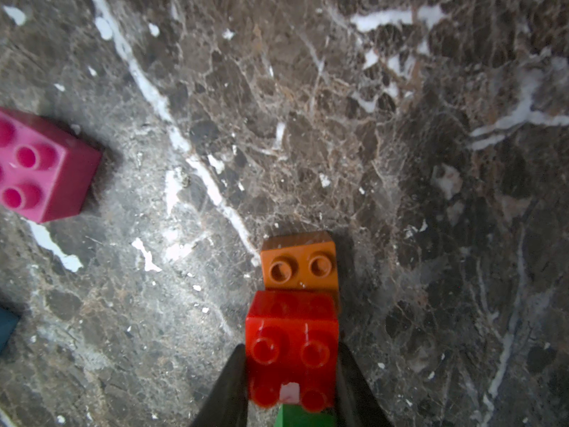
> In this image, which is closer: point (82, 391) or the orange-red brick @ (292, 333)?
The orange-red brick @ (292, 333).
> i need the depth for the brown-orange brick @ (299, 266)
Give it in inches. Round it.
4 in.
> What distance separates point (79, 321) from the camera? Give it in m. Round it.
0.13 m.
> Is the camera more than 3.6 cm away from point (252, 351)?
Yes.
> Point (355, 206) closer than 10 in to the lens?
Yes.
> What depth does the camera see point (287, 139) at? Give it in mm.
111 mm.
